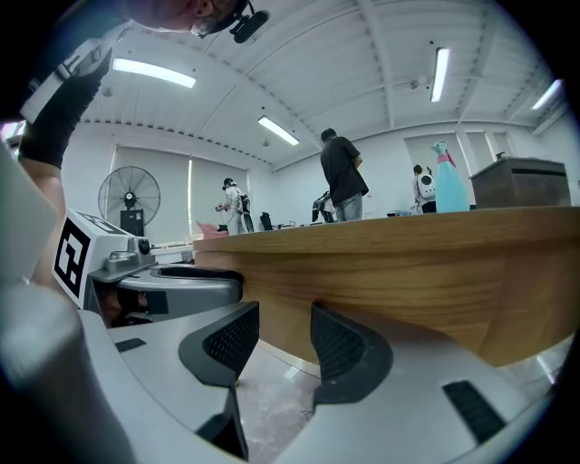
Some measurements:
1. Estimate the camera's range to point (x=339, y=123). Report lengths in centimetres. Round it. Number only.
252
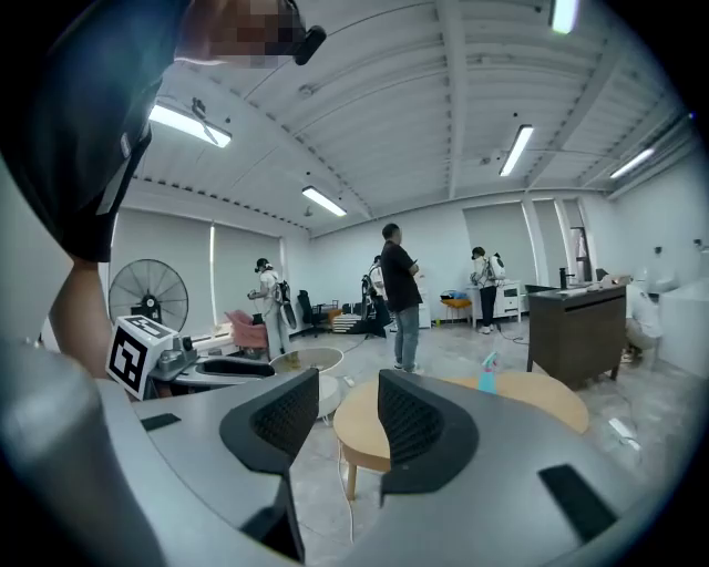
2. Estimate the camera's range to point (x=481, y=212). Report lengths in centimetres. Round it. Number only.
299
